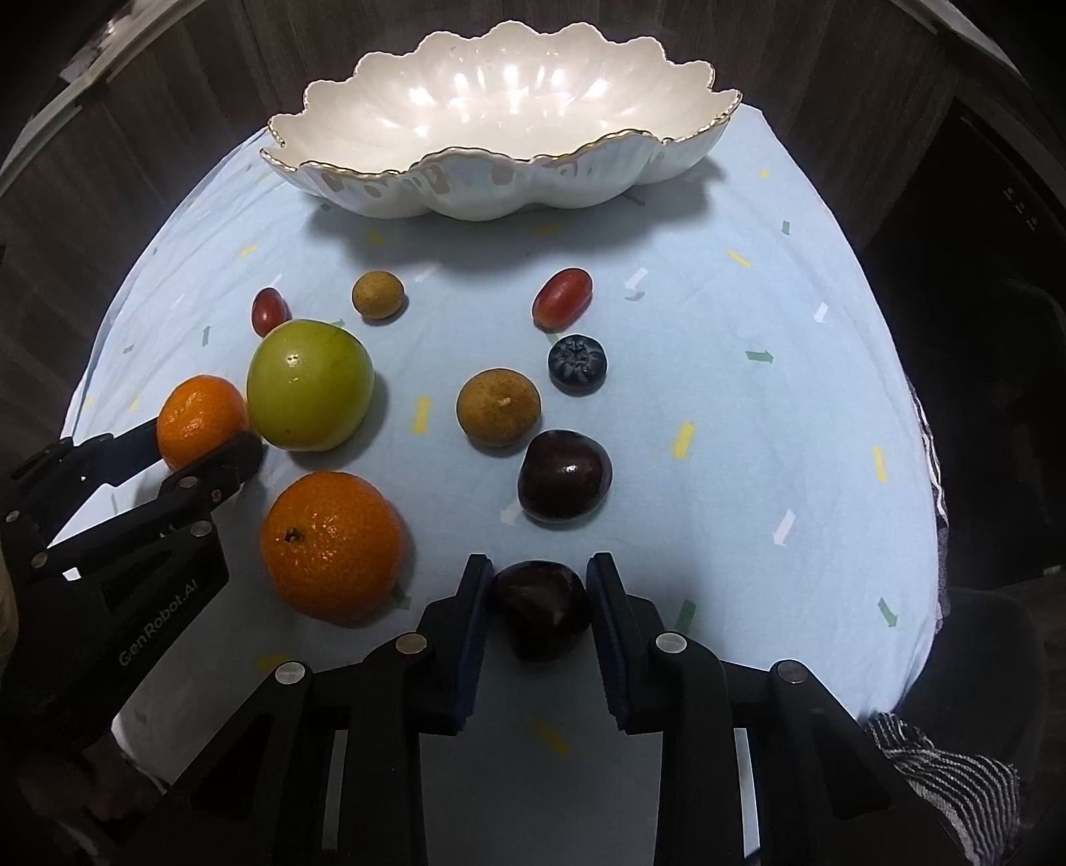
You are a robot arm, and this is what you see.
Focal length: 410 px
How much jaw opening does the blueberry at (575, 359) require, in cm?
Approx. 2.1 cm.
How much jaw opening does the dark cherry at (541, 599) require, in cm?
Approx. 2.4 cm.
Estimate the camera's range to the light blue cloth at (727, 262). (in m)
Approx. 0.175 m.
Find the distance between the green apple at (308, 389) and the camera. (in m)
Approx. 0.115 m.
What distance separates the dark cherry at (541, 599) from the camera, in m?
Approx. 0.103 m.
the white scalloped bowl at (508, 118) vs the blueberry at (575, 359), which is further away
The white scalloped bowl.
